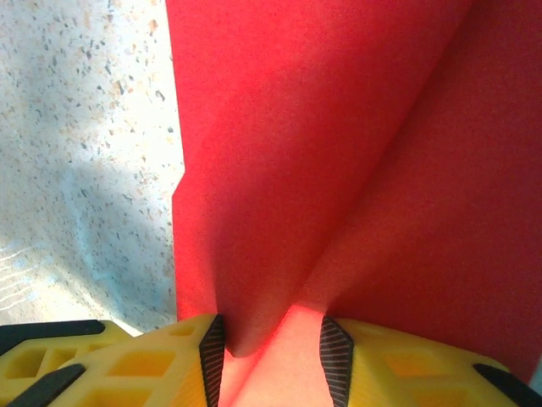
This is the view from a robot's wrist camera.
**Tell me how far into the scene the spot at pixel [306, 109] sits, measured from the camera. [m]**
0.067

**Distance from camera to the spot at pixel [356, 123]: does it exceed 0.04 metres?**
yep

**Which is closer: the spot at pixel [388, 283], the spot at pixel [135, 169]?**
spot at pixel [388, 283]

